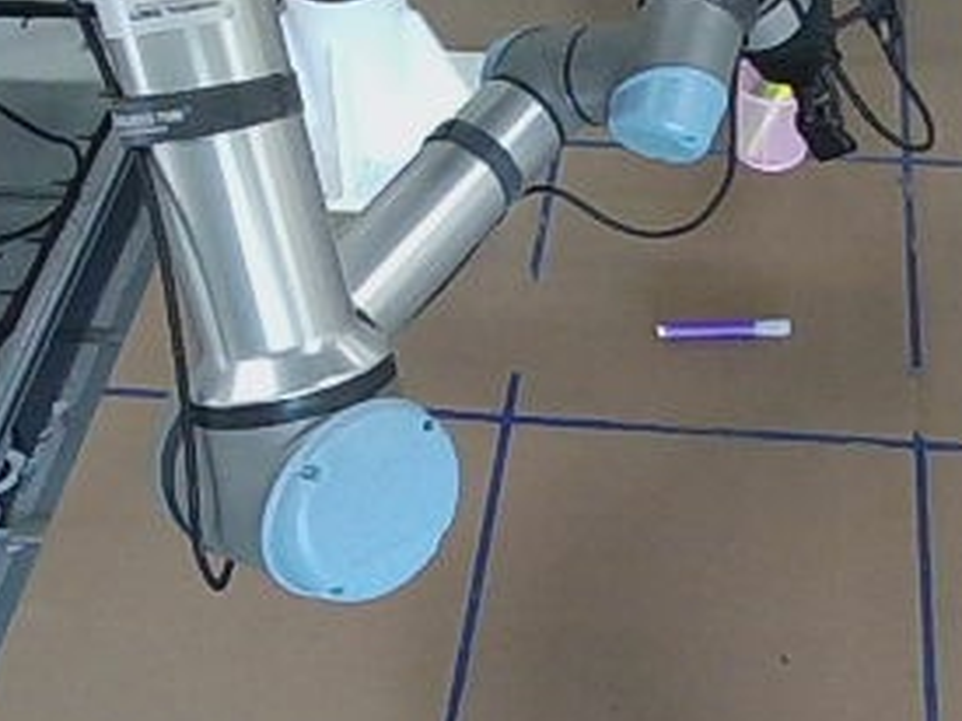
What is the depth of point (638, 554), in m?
1.167
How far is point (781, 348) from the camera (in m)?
1.310
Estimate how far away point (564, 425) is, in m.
1.258
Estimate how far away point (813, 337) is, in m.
1.316
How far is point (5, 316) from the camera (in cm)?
229.0
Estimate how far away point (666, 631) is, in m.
1.124
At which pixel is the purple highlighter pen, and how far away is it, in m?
(746, 330), 1.316 m
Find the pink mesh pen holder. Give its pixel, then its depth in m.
(764, 145), 1.435 m
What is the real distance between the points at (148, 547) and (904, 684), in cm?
68.5
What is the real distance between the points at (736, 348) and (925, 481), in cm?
23.8
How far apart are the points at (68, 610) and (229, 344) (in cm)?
57.9
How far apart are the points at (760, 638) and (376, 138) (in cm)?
71.8
